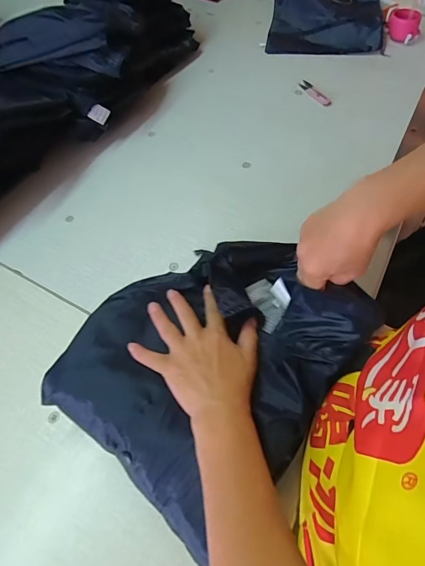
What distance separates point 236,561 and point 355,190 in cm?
30.6

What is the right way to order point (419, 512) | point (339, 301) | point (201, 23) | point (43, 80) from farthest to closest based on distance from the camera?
point (201, 23), point (43, 80), point (339, 301), point (419, 512)

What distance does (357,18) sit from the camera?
0.756 m

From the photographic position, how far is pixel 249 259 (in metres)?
0.448

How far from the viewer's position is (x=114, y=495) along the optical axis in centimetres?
44.3

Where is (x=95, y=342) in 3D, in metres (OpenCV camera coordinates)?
(-0.126, 0.061, 0.425)

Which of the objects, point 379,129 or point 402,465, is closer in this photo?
point 402,465

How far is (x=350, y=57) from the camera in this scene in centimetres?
75.5

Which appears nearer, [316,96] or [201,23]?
[316,96]

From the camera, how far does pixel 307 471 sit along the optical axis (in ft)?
1.224

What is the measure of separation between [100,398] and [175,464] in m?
0.100

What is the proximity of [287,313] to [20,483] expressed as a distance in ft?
1.164

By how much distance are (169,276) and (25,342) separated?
240 millimetres

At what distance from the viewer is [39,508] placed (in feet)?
1.465

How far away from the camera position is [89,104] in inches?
25.44

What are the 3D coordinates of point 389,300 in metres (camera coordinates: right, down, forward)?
(0.559, 0.047, 1.114)

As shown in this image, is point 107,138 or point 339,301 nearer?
point 339,301

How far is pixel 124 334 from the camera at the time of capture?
429mm

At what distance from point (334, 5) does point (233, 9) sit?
0.296 metres

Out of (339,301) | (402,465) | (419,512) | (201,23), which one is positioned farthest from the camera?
(201,23)

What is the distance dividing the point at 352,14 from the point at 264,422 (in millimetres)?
912

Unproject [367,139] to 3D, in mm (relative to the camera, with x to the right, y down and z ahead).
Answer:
(317, -295, 683)

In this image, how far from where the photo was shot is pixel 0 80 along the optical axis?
0.650m
